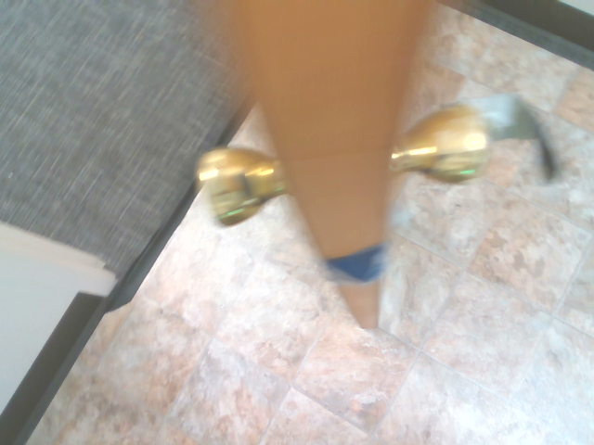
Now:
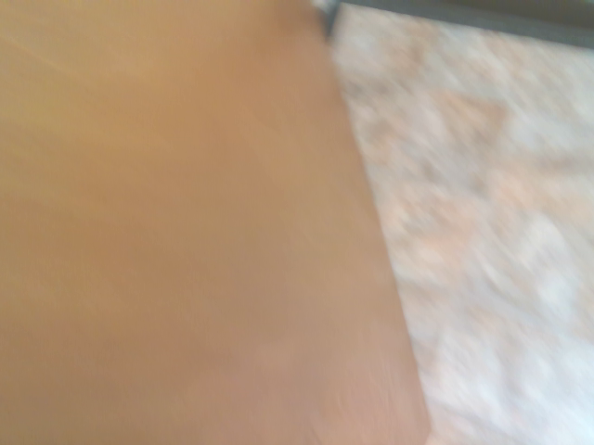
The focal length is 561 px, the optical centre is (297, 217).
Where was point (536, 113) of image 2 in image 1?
[489, 93]
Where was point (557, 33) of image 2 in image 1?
[520, 29]
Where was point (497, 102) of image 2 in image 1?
[458, 77]
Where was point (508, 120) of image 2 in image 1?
[464, 94]
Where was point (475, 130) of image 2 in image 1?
[435, 97]
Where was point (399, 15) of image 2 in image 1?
out of view
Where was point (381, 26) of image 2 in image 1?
out of view
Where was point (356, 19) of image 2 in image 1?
out of view
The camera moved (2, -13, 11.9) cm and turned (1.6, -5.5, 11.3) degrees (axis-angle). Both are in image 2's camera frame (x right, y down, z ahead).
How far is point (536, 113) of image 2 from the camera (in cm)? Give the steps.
Match in image 1: (489, 93)
Lens distortion: small
Without the rotation = (489, 93) rotated by (-1.6, 5.5, -11.3) degrees = (522, 64)
Disparity in y = 64 - 113 = -49 px
Pixels from centre = 64 - 217 = -153 px
Depth = (focal length * move down - pixels from centre * move ahead) / disparity = (561 * (-13) - (-153) * 11.9) / (-49) = (-7293 - (-1820.7)) / (-49) = -5472.3 / (-49) = 111.7 cm
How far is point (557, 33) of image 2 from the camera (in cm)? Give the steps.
Match in image 1: (520, 29)
Lens distortion: small
Without the rotation = (520, 29) rotated by (-1.6, 5.5, -11.3) degrees = (540, -8)
Disparity in y = -8 - 33 = -41 px
Pixels from centre = -8 - 217 = -225 px
Depth = (focal length * move down - pixels from centre * move ahead) / disparity = (561 * (-13) - (-225) * 11.9) / (-41) = (-7293 - (-2677.5)) / (-41) = -4615.5 / (-41) = 112.6 cm
